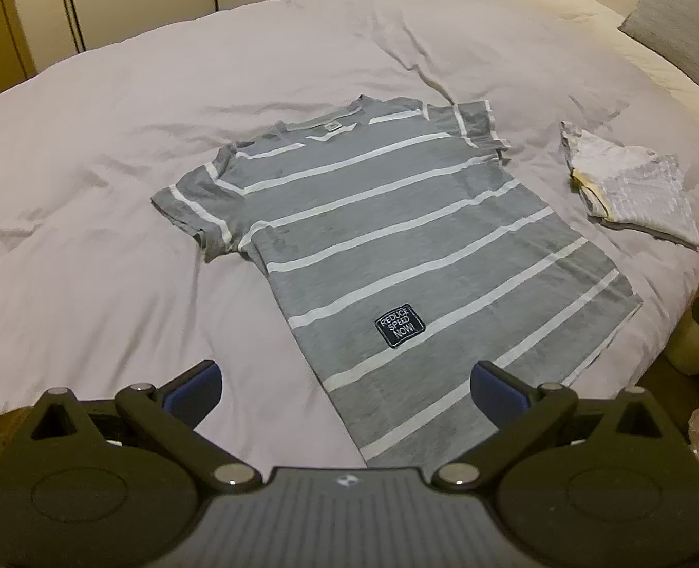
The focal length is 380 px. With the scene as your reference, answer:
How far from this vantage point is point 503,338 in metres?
0.430

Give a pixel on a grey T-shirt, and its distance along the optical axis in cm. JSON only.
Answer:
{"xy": [380, 252], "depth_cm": 49.4}

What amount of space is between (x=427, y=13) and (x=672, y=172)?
0.775m

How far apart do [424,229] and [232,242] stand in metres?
0.259

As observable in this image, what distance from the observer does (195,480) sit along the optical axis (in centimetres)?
6.3

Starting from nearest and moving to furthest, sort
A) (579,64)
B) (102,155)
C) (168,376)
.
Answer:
(168,376) → (102,155) → (579,64)

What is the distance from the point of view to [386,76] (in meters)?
0.755

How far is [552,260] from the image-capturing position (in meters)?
0.503

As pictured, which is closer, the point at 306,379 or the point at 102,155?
the point at 306,379

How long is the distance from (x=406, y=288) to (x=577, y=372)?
9.76 inches

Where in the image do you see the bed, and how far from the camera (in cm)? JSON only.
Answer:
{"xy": [97, 159], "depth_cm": 55.0}

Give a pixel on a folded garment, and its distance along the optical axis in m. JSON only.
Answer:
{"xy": [631, 185], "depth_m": 0.593}

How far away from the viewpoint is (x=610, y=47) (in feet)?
3.016

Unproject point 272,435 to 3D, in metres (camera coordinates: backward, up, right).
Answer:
(-0.367, -0.154, -0.079)

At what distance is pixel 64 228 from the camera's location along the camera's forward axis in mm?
478

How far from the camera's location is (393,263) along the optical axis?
0.484 metres

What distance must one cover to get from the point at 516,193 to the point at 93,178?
71.1 cm

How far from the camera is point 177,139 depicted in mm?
590

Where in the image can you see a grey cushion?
[688, 41]

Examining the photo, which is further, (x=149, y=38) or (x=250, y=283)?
(x=149, y=38)

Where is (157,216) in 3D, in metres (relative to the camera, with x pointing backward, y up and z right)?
(-0.500, 0.096, -0.276)
